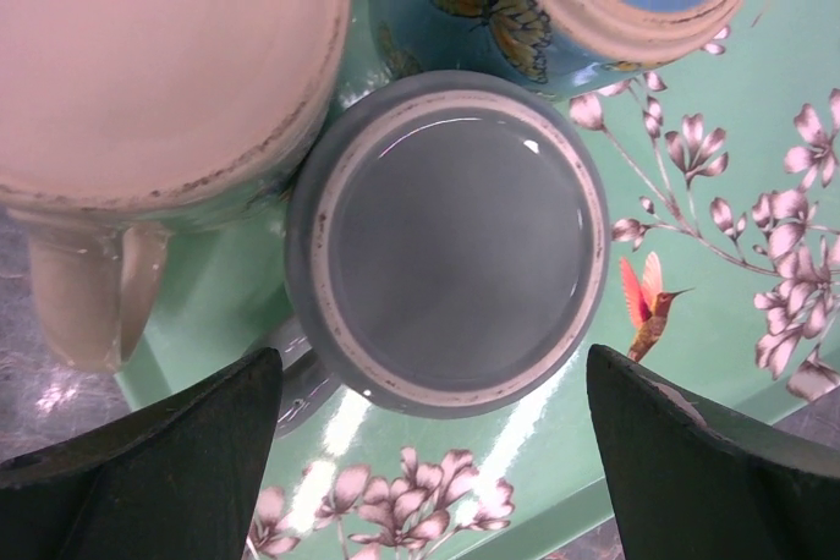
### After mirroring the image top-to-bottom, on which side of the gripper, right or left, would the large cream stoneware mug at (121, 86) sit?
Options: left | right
left

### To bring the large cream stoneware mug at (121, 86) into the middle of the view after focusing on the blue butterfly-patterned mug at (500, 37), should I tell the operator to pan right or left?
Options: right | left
left

